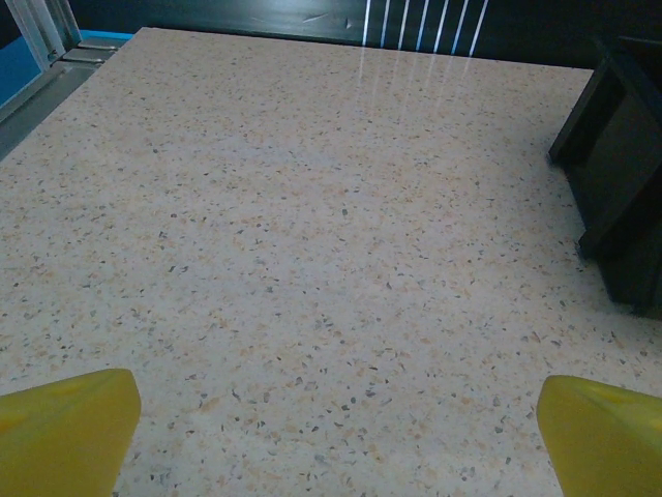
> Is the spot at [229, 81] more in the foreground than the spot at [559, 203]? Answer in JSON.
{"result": false}
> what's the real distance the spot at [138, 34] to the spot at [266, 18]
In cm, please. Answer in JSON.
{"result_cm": 12.8}
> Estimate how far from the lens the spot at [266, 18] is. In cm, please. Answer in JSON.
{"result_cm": 40.4}
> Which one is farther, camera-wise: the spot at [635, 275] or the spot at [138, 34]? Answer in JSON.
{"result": "spot at [138, 34]"}
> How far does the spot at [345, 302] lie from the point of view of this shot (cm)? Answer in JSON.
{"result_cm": 19.8}
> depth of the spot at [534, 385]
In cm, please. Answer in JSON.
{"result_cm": 17.5}
